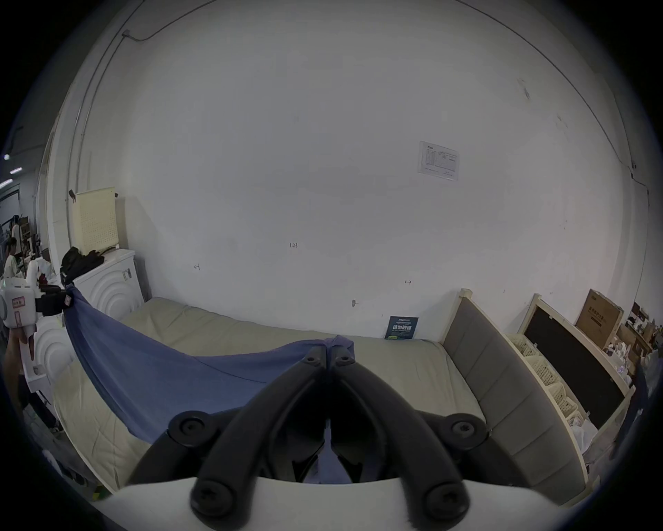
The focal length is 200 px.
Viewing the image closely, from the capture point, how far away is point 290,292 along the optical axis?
1.04m

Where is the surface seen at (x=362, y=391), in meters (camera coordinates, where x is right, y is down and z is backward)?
(0.012, 0.050, -0.067)

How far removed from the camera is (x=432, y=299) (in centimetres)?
100.6

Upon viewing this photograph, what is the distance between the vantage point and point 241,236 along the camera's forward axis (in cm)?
96.2

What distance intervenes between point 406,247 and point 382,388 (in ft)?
3.08

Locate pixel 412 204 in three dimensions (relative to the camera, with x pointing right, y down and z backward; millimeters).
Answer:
(386, -294, -857)

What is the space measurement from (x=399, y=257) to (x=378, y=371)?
21.97 inches

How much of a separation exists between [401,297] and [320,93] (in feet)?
3.71

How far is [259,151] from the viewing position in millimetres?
819

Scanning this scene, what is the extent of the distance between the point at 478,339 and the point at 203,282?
1.53m

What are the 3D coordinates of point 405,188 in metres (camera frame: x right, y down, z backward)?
(0.349, -0.361, -0.837)

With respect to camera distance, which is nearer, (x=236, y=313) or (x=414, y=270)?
(x=414, y=270)

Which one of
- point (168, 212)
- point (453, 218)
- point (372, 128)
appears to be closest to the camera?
point (372, 128)

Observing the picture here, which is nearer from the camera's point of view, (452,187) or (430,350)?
(452,187)

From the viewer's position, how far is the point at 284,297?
105.4cm

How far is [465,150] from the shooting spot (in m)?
0.73

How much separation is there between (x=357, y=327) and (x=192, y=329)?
0.95 m

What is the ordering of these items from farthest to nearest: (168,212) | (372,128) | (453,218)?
(168,212), (453,218), (372,128)

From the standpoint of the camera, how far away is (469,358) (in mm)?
701

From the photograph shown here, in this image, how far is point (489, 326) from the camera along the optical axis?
2.118 feet

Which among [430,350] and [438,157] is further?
[430,350]

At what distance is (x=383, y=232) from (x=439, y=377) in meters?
0.75

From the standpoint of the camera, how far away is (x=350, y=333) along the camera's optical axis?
1102mm
